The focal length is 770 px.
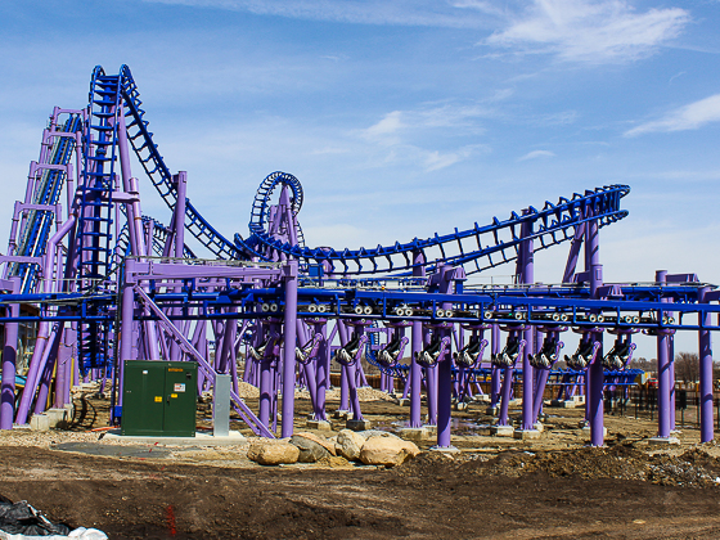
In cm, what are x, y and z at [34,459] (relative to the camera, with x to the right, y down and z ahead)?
(-597, 348, 1396)

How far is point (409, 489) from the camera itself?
43.9 feet

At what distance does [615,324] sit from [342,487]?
1104 cm

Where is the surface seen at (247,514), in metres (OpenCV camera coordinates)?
(-1.51, 3.28, 10.28)

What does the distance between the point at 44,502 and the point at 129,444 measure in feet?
23.3

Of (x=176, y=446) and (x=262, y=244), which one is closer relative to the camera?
(x=176, y=446)

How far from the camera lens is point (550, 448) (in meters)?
22.2

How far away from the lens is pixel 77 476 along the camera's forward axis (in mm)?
12335

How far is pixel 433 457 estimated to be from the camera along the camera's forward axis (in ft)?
53.7

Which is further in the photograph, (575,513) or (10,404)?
(10,404)

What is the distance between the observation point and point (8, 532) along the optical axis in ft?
25.8

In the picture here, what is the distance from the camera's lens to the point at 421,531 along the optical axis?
10236 millimetres

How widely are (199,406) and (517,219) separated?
16.5 m

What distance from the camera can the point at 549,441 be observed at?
2418 centimetres

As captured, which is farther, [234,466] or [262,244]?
[262,244]

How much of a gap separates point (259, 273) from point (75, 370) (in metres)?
35.4

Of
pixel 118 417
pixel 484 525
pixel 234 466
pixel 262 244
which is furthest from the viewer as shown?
pixel 262 244

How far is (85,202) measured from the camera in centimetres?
2454

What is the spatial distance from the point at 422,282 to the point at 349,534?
611 inches

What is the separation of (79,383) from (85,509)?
50.1 m

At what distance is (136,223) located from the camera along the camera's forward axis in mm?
23993

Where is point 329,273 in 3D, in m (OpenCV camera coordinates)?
(-1.19, 0.13, 30.24)

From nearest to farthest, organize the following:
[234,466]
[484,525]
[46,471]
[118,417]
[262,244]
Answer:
[484,525]
[46,471]
[234,466]
[118,417]
[262,244]
